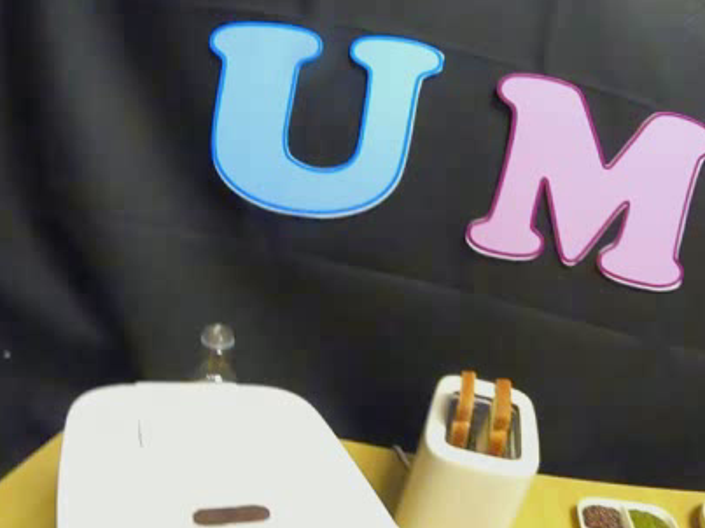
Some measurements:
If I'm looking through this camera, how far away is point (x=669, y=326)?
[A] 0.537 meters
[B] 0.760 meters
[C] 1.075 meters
B
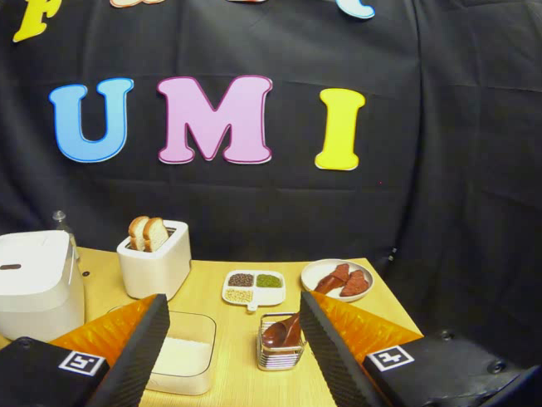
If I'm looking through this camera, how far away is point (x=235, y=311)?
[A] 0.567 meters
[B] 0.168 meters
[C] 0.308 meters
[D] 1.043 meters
A
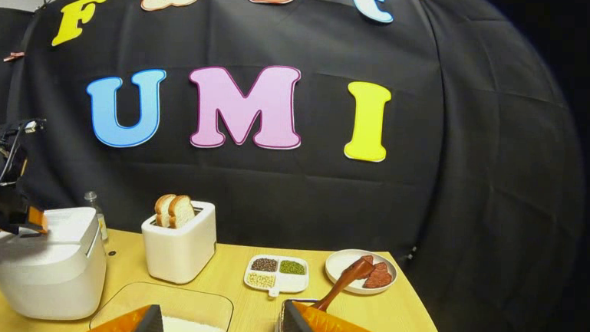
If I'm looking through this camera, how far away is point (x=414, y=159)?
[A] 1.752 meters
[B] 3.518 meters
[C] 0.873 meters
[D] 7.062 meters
C
